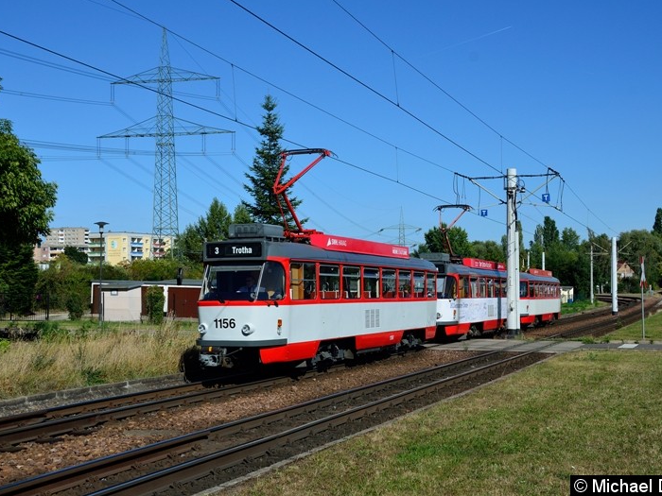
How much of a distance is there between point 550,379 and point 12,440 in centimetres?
1103

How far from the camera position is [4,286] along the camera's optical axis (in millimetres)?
58039

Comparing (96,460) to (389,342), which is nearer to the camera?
(96,460)

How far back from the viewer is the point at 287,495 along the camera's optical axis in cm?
774

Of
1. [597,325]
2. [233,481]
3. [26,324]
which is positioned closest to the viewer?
[233,481]

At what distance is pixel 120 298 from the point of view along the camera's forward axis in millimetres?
52303

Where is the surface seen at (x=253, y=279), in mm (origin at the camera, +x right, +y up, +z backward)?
(-1683, -682, -16373)

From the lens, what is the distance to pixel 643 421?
11.1 meters

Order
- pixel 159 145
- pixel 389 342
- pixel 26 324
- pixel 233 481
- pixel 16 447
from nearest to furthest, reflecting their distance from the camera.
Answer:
pixel 233 481
pixel 16 447
pixel 389 342
pixel 26 324
pixel 159 145

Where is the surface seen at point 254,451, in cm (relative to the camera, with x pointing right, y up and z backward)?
(-101, -270, -997)

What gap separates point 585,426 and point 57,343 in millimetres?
12768

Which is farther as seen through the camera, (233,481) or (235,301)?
(235,301)

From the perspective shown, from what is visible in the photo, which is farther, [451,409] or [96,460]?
[451,409]

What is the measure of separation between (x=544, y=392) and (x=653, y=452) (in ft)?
17.8

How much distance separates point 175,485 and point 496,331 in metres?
29.0

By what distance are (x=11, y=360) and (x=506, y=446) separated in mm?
10531

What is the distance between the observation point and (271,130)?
63440 millimetres

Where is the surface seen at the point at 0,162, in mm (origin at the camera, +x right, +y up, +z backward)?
(-7486, 1949, -17025)

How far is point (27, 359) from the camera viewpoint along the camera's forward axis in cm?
1557

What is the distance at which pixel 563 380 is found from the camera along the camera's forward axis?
1629cm

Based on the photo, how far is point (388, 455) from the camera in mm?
9387

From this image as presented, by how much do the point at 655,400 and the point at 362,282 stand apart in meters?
8.82

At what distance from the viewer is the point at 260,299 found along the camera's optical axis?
16.1 m
